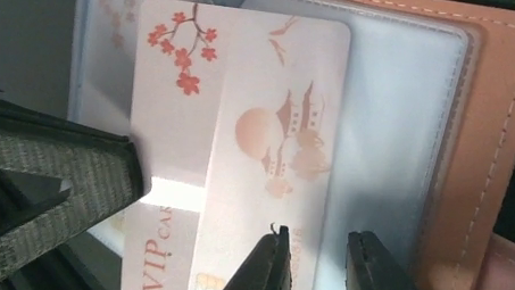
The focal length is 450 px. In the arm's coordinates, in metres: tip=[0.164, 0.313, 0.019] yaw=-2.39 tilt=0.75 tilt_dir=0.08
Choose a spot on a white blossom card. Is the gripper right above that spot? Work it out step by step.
White blossom card: pixel (231, 157)
Going straight down, the gripper lands at: (329, 251)
Offset right in the image ≈ -0.022 m
Offset up in the image ≈ 0.020 m
Image right, in the arm's axes = (cos(yaw), sin(yaw)) = (cos(-2.39), sin(-2.39)) = (-0.731, -0.683)
Image up, in the arm's axes = (-sin(yaw), cos(yaw)) = (0.683, -0.731)
Move = offset right × image right + offset up × image up = -0.022 × (-0.731, -0.683) + 0.020 × (0.683, -0.731) = (0.030, 0.000) m
Target = tip + move = (0.164, 0.313) + (0.030, 0.000) = (0.194, 0.313) m
Distance to move = √(0.030² + 0.000²) = 0.030 m
Lined up (within 0.02 m)? 0.030 ≥ 0.02, so no
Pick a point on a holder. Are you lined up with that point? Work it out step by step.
Holder: pixel (504, 112)
Going straight down, the gripper lands at: (329, 251)
Offset right in the image ≈ 0.036 m
Offset up in the image ≈ 0.032 m
Image right, in the arm's axes = (cos(yaw), sin(yaw)) = (cos(-2.39), sin(-2.39)) = (-0.731, -0.683)
Image up, in the arm's axes = (-sin(yaw), cos(yaw)) = (0.683, -0.731)
Move = offset right × image right + offset up × image up = 0.036 × (-0.731, -0.683) + 0.032 × (0.683, -0.731) = (-0.004, -0.048) m
Target = tip + move = (0.164, 0.313) + (-0.004, -0.048) = (0.160, 0.265) m
Distance to move = √((-0.004)² + (-0.048)²) = 0.048 m
Lined up (within 0.02 m)? 0.048 ≥ 0.02, so no
